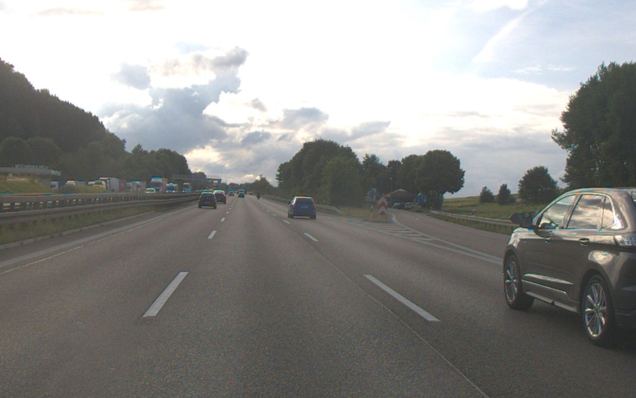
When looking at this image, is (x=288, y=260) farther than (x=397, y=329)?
Yes

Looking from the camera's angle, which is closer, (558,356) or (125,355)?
(125,355)

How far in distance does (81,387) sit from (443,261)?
14.4 m

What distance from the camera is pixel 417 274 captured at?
16.7 meters

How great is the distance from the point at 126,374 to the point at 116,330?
2238 mm

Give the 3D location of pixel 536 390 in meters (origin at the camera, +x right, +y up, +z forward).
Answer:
(1.73, -1.45, 6.72)

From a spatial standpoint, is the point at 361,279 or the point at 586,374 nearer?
the point at 586,374

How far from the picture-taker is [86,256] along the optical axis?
62.1 feet

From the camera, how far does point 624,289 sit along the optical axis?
28.2 ft

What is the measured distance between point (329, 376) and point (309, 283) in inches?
289

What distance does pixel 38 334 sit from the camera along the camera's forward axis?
8.64m

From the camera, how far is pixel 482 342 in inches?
348

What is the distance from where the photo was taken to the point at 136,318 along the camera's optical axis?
9943 millimetres

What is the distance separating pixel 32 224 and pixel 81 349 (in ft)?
62.7

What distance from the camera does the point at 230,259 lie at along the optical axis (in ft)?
63.4

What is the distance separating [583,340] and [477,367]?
7.45ft

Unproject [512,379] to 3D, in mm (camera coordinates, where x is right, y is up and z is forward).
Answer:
(1650, -1459, 7149)

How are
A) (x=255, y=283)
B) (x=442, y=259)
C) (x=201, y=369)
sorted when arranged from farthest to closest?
(x=442, y=259) > (x=255, y=283) > (x=201, y=369)

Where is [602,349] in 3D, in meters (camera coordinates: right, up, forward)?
(2.90, -1.47, 8.67)

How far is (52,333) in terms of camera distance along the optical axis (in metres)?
8.80

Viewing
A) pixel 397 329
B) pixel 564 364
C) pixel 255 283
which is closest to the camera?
pixel 564 364

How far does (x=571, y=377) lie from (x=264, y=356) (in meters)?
2.77

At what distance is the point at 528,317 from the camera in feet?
35.8
